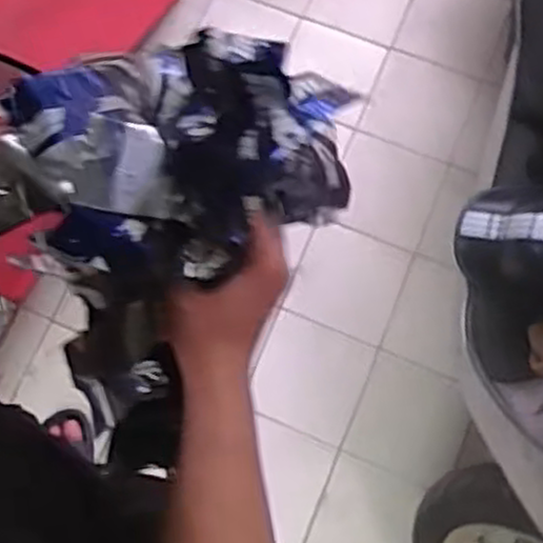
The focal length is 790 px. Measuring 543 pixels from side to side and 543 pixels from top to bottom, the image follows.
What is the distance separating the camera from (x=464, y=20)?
5.544 ft

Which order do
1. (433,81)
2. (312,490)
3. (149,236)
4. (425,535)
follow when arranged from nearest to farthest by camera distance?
(149,236)
(425,535)
(312,490)
(433,81)

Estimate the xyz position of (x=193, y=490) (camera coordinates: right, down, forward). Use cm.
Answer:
(-4.8, 13.2, 48.4)

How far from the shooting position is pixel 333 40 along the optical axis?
1758mm

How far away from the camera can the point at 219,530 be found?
472 millimetres

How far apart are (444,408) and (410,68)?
2.425ft

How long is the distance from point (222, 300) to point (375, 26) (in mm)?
1367

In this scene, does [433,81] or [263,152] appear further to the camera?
[433,81]

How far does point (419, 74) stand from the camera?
1.740 metres

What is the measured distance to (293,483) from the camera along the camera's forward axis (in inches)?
60.48

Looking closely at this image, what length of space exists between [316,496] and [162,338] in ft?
3.442

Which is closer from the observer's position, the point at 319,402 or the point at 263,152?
the point at 263,152

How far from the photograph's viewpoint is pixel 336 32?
68.97 inches

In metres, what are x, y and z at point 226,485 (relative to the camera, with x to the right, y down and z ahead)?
(-0.027, 0.128, 0.483)

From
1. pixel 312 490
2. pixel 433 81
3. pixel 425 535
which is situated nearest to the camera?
pixel 425 535

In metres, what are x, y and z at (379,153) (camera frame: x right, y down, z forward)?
(0.224, -0.248, 1.665)

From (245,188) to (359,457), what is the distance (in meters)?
1.087

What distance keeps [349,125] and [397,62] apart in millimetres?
198

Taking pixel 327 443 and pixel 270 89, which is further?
pixel 327 443

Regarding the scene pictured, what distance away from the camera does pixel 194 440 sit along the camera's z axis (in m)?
0.493

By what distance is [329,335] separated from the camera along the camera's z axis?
1.587m

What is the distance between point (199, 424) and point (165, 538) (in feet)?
0.225

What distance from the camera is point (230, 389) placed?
50.1cm
